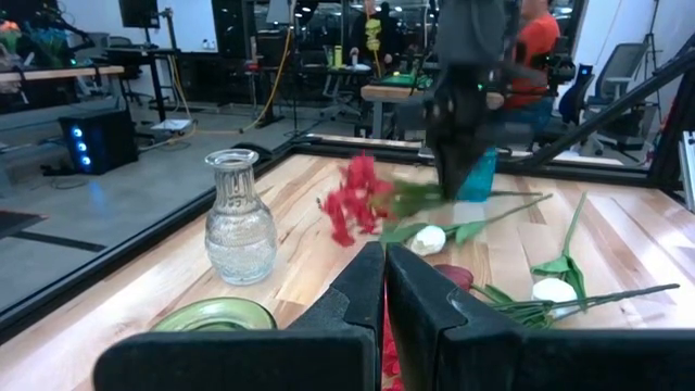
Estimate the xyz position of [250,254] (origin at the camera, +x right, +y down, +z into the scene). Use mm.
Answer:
(-101, 56, 353)

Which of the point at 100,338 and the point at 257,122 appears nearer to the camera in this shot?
the point at 100,338

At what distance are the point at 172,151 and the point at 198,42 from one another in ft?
6.617

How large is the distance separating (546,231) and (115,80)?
4051 millimetres

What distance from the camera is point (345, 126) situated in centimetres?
439.8

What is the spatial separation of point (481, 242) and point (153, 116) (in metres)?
4.897

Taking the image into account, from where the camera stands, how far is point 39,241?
2046mm

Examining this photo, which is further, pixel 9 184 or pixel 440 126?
pixel 9 184

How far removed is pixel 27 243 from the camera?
203.2cm

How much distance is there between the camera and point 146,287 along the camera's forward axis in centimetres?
36.6

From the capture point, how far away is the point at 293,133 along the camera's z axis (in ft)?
13.988

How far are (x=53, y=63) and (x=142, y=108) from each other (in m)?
1.667

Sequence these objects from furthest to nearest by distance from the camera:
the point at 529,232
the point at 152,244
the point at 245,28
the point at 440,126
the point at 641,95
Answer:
the point at 245,28 → the point at 641,95 → the point at 529,232 → the point at 152,244 → the point at 440,126

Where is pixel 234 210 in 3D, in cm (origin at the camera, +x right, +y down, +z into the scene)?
(-11.3, 1.1, 34.1)

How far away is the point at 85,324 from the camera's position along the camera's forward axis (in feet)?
1.039

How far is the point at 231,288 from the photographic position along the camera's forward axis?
36.9 cm

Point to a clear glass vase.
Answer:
[240,221]

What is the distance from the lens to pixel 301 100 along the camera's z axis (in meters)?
4.871
